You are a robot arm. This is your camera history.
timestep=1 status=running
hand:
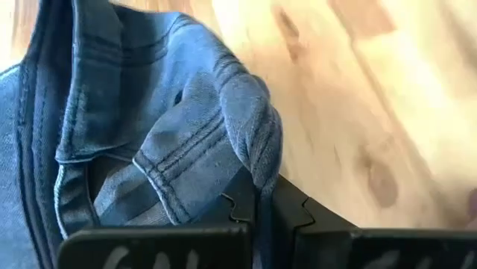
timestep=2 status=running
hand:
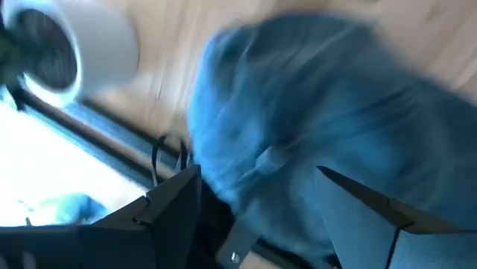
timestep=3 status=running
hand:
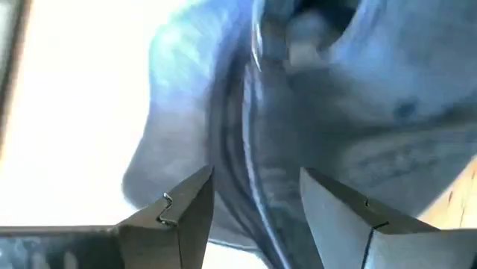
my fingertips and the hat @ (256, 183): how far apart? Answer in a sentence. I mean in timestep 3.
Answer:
I estimate 0.069 m.
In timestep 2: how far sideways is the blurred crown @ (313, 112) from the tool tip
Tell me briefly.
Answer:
Just about 0.051 m to the right.
